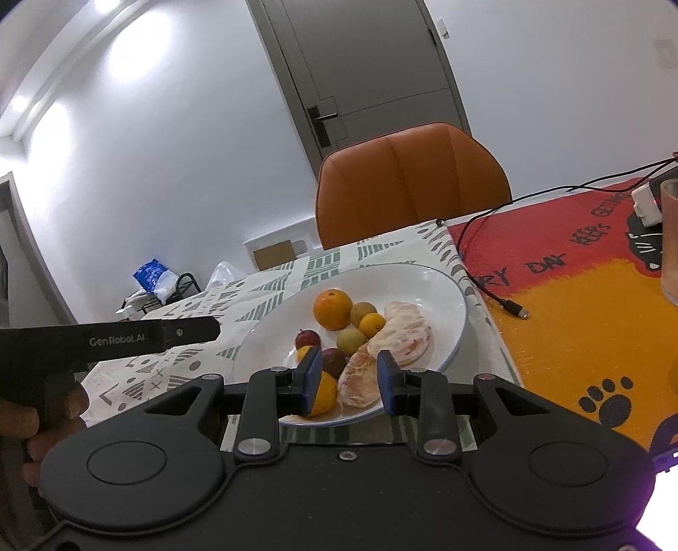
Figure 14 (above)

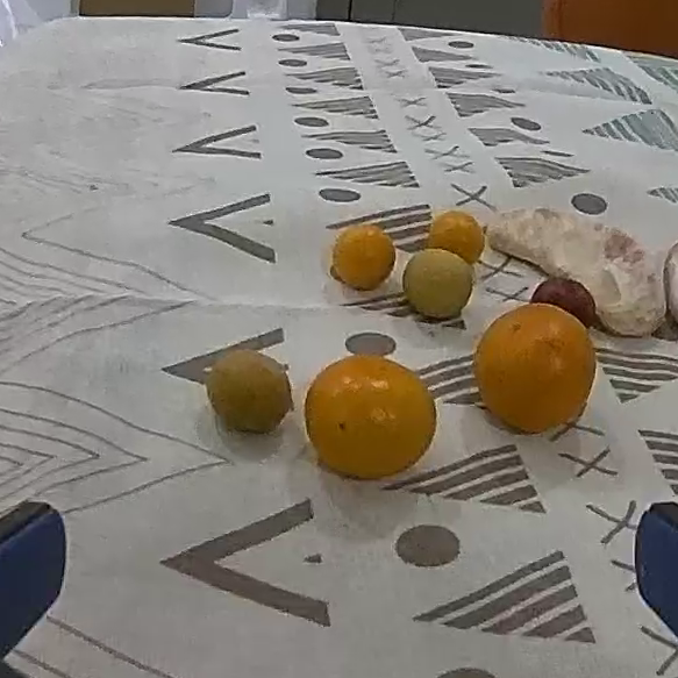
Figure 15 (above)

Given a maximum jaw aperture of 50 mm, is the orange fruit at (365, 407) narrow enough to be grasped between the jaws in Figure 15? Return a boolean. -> True
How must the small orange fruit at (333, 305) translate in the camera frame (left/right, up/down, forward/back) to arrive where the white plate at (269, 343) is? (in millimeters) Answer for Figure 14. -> 64 mm left, then 39 mm down, then 5 mm back.
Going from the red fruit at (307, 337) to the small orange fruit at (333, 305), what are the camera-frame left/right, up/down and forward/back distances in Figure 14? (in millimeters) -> 23 mm right, then 29 mm up, then 20 mm forward.
